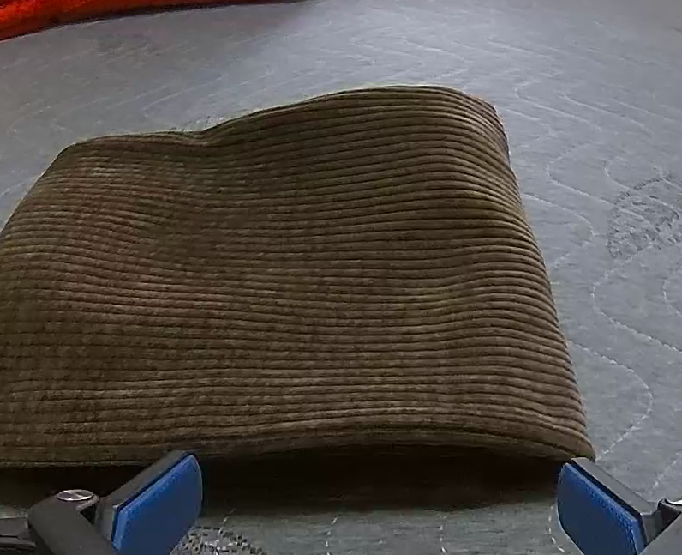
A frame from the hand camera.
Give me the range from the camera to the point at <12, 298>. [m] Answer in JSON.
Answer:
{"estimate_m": 0.31}
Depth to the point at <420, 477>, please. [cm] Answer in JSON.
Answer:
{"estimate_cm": 30}
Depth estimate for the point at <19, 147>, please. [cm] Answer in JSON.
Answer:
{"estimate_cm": 60}
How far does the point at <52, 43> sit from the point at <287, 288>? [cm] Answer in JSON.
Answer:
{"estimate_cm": 73}
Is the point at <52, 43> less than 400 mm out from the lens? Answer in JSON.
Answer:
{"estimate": false}
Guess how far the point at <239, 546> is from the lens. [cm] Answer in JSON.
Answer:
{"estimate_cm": 28}
